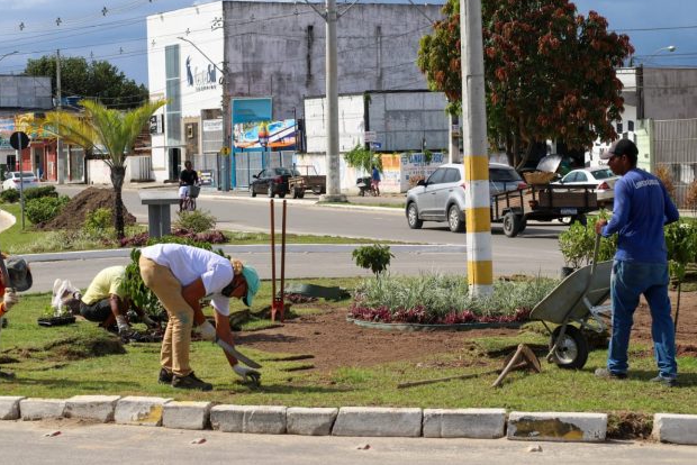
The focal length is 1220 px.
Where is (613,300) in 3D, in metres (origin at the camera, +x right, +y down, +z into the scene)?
(1.99, 0.51, 9.18)

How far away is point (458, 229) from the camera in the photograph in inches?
1201

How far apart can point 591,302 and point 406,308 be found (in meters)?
3.24

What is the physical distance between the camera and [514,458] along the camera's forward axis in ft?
24.2

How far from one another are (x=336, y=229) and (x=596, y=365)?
75.9 ft

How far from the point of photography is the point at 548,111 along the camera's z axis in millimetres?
41293

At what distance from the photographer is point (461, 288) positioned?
13342mm

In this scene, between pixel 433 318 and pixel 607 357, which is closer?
pixel 607 357

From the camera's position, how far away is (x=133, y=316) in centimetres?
1337

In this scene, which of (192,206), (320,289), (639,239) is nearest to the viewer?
(639,239)

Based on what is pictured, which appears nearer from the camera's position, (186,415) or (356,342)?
(186,415)

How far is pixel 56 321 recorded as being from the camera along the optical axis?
13.7m

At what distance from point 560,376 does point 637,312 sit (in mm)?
4069

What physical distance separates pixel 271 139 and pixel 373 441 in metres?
65.0

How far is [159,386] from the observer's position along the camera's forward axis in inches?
378

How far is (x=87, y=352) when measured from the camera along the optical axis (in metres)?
11.6

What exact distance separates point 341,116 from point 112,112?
37.4 metres

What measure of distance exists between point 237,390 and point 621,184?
330cm

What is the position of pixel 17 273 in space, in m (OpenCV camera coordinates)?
(-2.69, 0.33, 9.90)

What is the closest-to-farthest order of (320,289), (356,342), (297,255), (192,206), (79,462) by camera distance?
(79,462) → (356,342) → (320,289) → (297,255) → (192,206)

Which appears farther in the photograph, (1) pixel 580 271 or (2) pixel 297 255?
(2) pixel 297 255

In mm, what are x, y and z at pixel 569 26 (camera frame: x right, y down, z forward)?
(7504, -7008, 41353)

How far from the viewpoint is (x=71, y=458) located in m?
7.61
